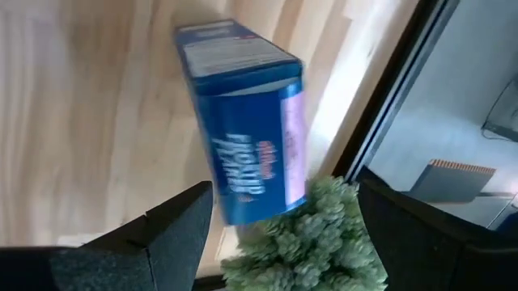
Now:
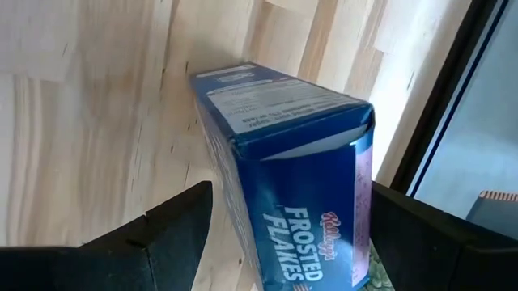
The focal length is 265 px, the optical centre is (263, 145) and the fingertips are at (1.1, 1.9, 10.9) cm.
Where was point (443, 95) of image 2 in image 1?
[394, 71]
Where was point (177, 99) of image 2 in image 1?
[164, 50]
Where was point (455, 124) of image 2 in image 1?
[405, 98]
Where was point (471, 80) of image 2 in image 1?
[419, 59]
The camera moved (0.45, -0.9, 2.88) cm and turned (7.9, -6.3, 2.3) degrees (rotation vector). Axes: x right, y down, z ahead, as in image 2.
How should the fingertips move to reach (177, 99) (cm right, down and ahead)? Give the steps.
In image 1: (164, 50)
Lens distortion: small
Without the rotation = (164, 50) rotated by (-7.9, 6.3, -2.3) degrees = (196, 95)
Disparity in x = 196 - 177 = 19 px
Pixels from centre = 196 - 263 = -67 px
Depth = (focal length * move right - pixels from centre * move ahead) / disparity = (265 * 0.45 - (-67) * 2.88) / 19 = (119.25 - (-192.96)) / 19 = 312.21 / 19 = 16.4 cm
Right of the camera = (x - centre x) * depth / focal length = (177 - 263) * 16.4 / 265 = -5.3 cm
Down from the camera = (y - centre y) * depth / focal length = (99 - 145) * 16.4 / 265 = -2.8 cm
Offset = (right, down, depth) - fingertips = (-5.3, -2.8, 16.4) - (1.1, 1.9, 10.9) = (-6.4, -4.7, 5.5) cm
Between the fingers? no
